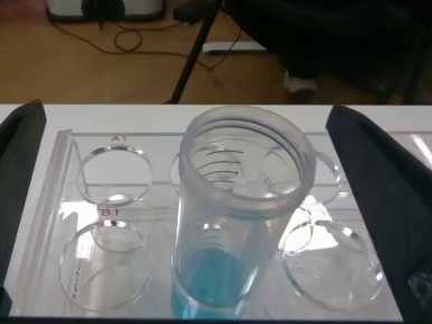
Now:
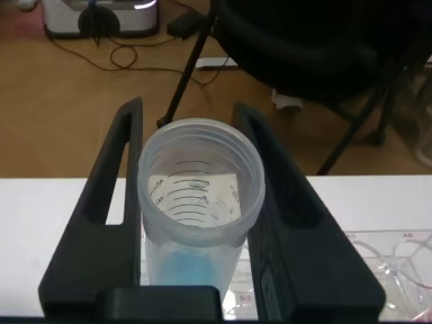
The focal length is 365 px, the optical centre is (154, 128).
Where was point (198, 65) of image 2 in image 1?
[205, 49]
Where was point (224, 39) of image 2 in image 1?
[236, 12]
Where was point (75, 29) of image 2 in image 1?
[79, 12]
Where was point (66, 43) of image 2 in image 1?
[69, 26]
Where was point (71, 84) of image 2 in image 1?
[73, 67]
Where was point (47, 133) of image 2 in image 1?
hidden
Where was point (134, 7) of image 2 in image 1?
out of view
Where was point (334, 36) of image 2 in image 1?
out of view
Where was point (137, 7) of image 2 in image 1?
out of view
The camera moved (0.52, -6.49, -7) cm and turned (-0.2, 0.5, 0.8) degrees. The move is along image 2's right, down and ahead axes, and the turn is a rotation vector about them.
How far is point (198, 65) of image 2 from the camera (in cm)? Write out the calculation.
Match in image 1: (205, 49)
Lens distortion: small
Corrected for the turn = (205, 49) rotated by (0.2, -0.5, -0.8) degrees = (201, 47)
Disparity in y = 47 − 65 = -18 px
Pixels from centre = 47 − 128 = -81 px
Depth = (focal length × move down − pixels from centre × move ahead) / disparity = (365 × (-6.49) − (-81) × (-7)) / (-18) = (-2368.85 − 567) / (-18) = -2935.85 / (-18) = 163.1 cm
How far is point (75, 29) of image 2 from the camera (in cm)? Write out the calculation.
Match in image 1: (79, 12)
Lens distortion: small
Corrected for the turn = (79, 12) rotated by (0.2, -0.5, -0.8) degrees = (74, 11)
Disparity in y = 11 − 29 = -18 px
Pixels from centre = 11 − 128 = -117 px
Depth = (focal length × move down − pixels from centre × move ahead) / disparity = (365 × (-6.49) − (-117) × (-7)) / (-18) = (-2368.85 − 819) / (-18) = -3187.85 / (-18) = 177.1 cm
